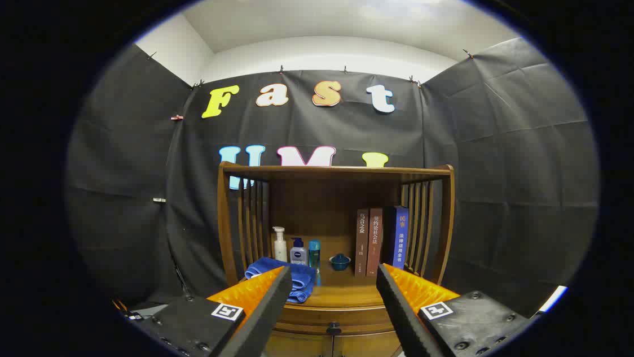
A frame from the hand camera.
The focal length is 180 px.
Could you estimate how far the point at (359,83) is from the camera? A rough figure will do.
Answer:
The point at (359,83) sits about 121 cm away.
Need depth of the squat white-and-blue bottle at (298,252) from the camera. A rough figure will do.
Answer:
Depth: 60 cm.
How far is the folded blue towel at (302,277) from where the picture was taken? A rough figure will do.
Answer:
The camera is 42 cm from the folded blue towel at (302,277).
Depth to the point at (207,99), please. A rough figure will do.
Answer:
Estimated at 115 cm.
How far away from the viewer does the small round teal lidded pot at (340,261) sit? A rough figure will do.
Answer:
About 57 cm.
